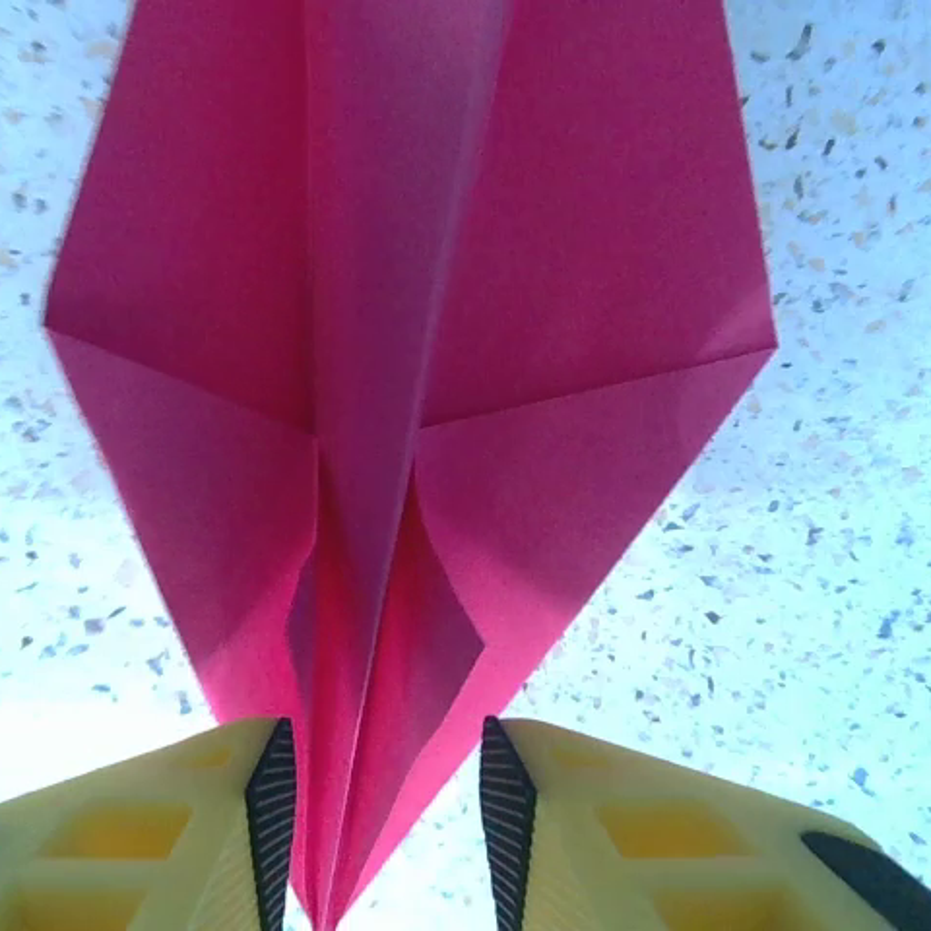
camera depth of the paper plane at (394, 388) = 3.5 inches
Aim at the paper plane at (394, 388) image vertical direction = up
